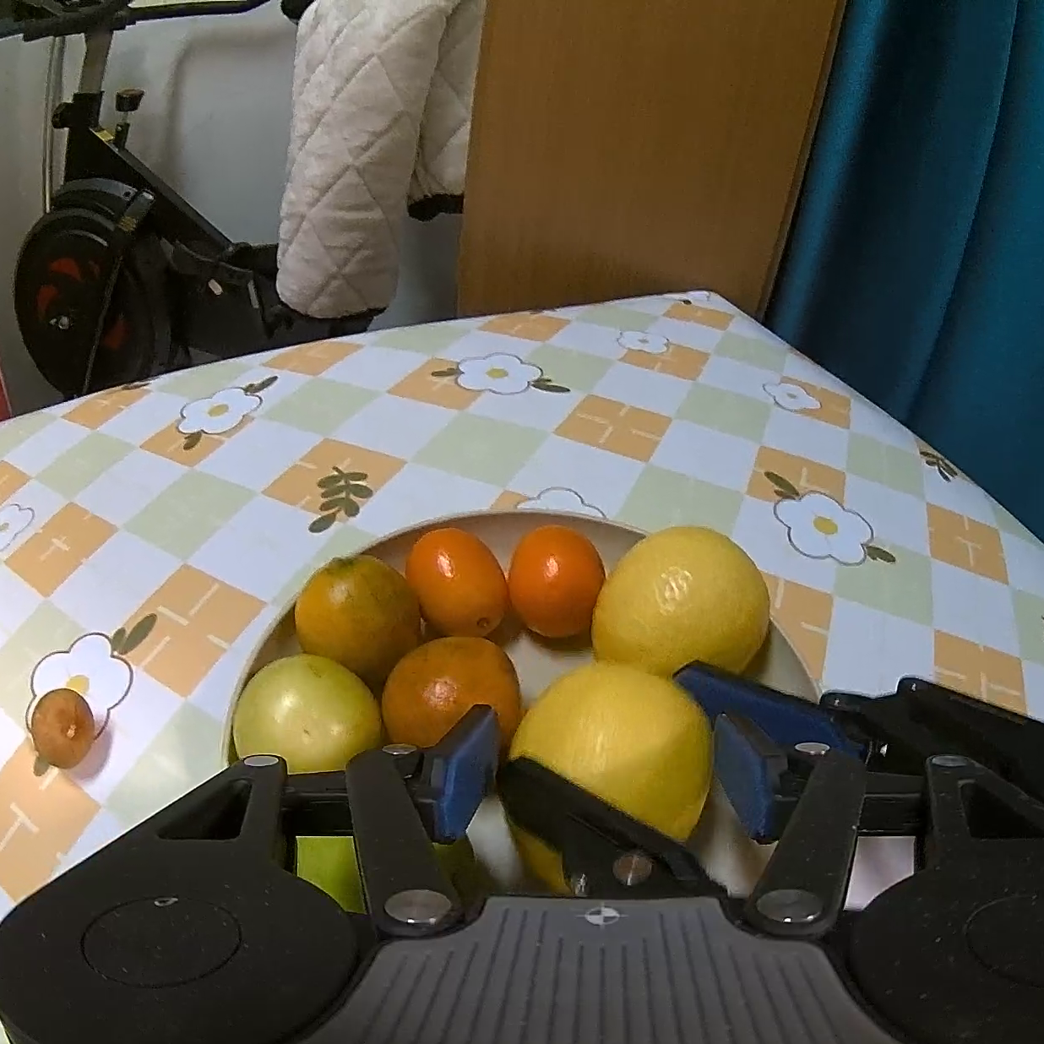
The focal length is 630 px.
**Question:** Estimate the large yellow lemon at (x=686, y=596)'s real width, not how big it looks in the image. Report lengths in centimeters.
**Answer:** 5.7 cm

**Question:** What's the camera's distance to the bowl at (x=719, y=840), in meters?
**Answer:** 0.180 m

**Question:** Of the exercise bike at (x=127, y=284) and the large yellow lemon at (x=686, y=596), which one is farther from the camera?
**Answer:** the exercise bike

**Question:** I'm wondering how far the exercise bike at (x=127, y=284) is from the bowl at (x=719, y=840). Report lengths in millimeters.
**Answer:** 1224 mm

